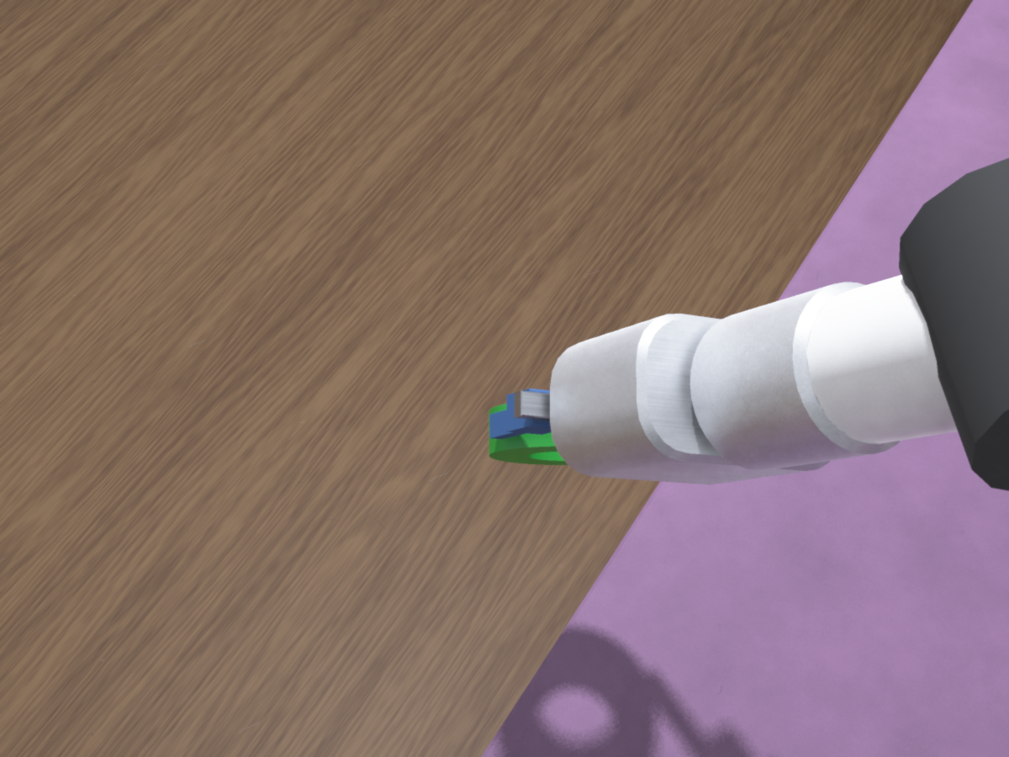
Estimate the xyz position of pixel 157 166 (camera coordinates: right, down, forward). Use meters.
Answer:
(-0.480, -0.294, 1.960)

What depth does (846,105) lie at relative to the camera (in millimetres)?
2040

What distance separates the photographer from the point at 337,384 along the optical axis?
1.756 meters

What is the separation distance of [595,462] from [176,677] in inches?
44.77

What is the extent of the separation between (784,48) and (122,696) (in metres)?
1.310

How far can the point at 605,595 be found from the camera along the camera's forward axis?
2.235 feet

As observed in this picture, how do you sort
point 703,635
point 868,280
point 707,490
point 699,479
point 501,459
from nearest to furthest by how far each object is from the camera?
point 699,479 < point 501,459 < point 703,635 < point 707,490 < point 868,280

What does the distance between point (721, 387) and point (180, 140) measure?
1646 millimetres

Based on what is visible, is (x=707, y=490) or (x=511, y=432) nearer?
(x=511, y=432)

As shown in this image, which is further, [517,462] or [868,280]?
[868,280]

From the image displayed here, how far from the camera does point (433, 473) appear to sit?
168.5 centimetres

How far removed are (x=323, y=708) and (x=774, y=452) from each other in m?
1.142

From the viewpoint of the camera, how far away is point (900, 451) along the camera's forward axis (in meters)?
0.729

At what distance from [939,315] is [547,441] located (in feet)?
0.705

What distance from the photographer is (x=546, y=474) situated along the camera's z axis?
5.529 ft

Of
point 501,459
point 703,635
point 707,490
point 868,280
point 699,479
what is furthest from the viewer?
point 868,280

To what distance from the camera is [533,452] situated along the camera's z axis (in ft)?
1.916

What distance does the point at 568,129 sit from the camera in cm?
200.7

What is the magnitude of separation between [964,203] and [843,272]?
421 millimetres

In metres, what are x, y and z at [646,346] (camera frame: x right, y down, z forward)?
(0.048, -0.011, 0.477)

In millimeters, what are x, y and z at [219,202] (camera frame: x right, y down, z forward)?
(-386, -239, 1924)

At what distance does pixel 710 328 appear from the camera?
491mm
